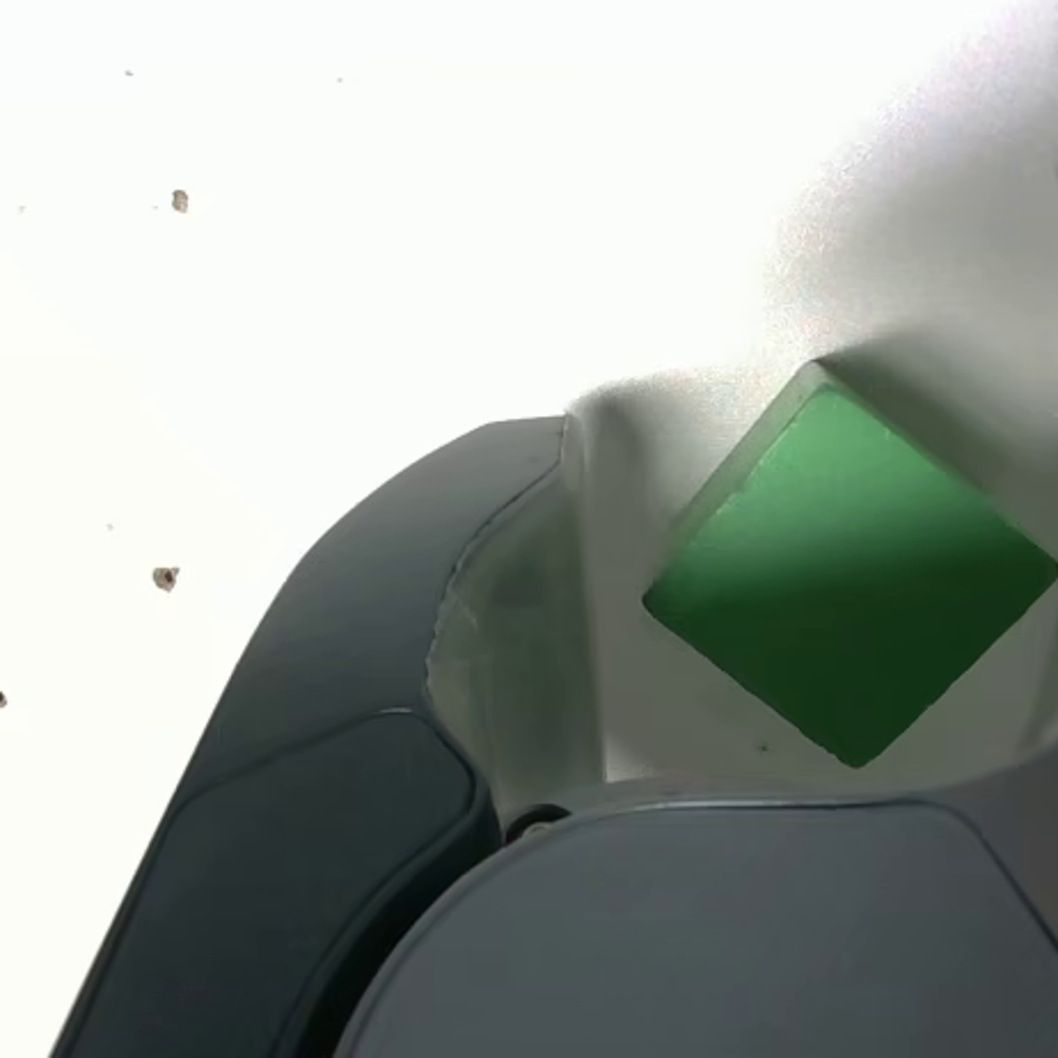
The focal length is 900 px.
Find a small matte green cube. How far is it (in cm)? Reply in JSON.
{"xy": [850, 575], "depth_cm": 12.4}
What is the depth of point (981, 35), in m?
0.136
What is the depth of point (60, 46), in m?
0.166
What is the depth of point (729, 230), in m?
0.150
